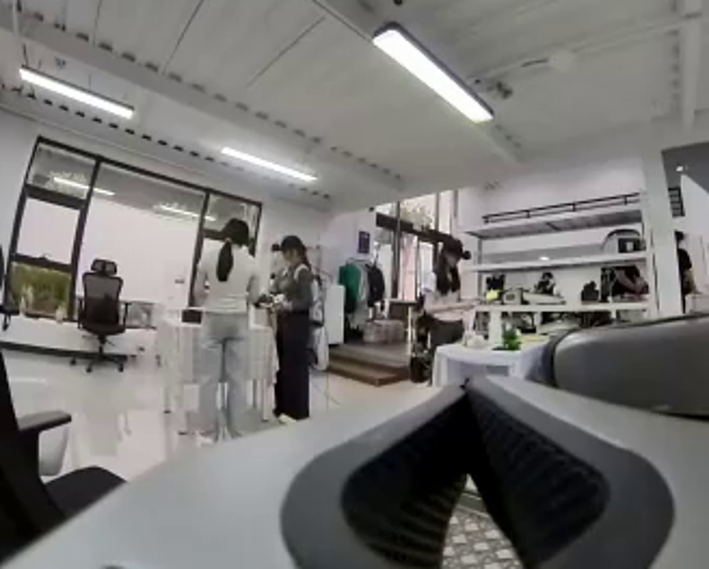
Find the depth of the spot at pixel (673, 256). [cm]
190.1
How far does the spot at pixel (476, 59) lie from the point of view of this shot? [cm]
188.8
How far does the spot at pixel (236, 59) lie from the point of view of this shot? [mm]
2304
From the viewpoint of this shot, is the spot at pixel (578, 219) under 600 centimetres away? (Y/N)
Y
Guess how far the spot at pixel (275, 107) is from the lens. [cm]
298.7
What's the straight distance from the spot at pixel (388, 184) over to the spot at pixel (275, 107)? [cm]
193.3
